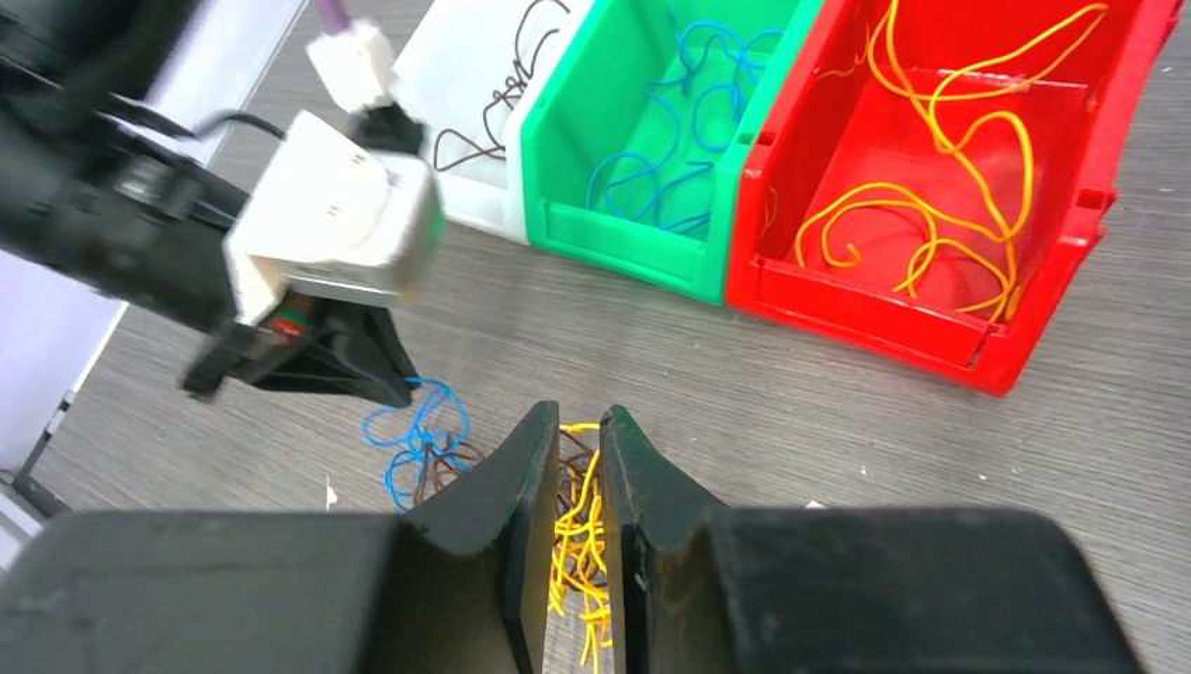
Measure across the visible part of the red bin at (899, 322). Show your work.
Physical size ≈ 12.2 cm
Edges: (780, 94), (1110, 206)
Size in the image = √((1110 − 780)² + (206 − 94)²) = 348 px
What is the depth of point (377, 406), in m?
0.39
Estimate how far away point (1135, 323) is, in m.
0.25
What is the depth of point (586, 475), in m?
0.31
